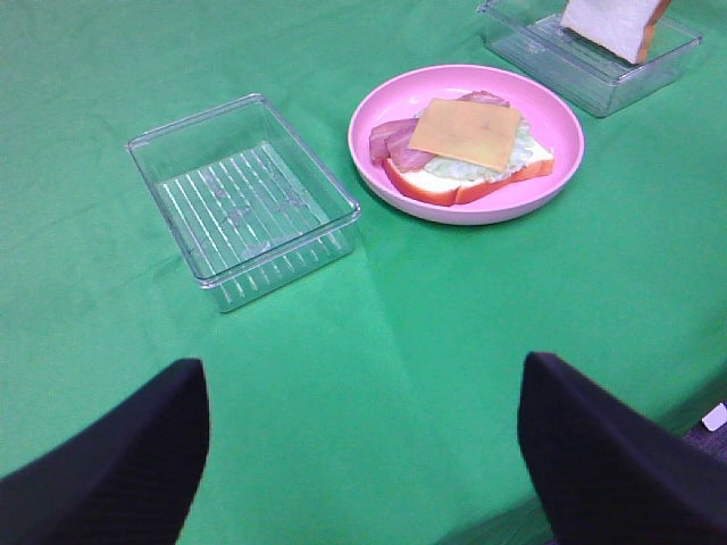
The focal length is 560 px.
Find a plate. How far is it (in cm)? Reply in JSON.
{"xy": [404, 95], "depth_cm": 57.3}
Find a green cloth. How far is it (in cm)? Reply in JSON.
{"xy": [365, 383], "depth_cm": 38.7}
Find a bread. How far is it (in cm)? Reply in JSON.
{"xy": [621, 25], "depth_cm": 60.9}
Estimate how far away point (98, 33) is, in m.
0.722
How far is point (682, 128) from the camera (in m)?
0.548
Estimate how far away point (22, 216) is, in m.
0.511
